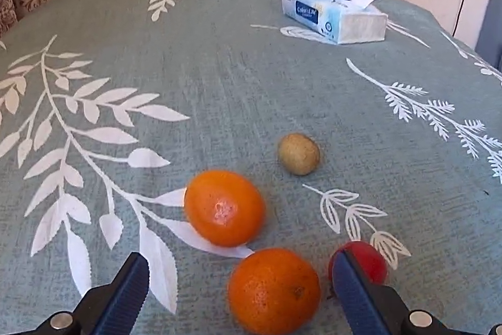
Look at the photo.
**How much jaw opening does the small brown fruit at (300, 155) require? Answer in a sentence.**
The true width of the small brown fruit at (300, 155) is 0.027 m.

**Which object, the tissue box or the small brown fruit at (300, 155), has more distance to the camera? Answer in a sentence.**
Of the pair the tissue box and the small brown fruit at (300, 155), the one farther out is the tissue box.

